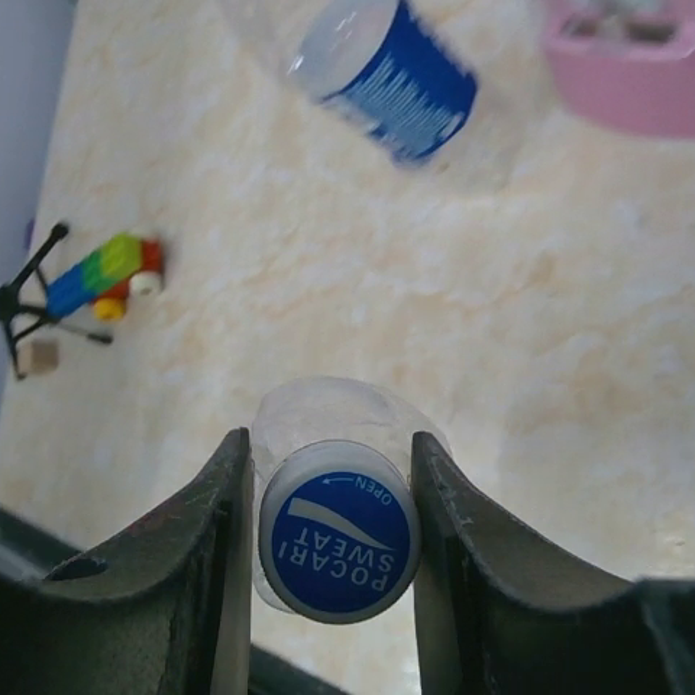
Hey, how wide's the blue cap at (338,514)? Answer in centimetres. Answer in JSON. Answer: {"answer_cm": 2.8}
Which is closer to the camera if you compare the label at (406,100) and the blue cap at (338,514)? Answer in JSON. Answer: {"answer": "blue cap"}
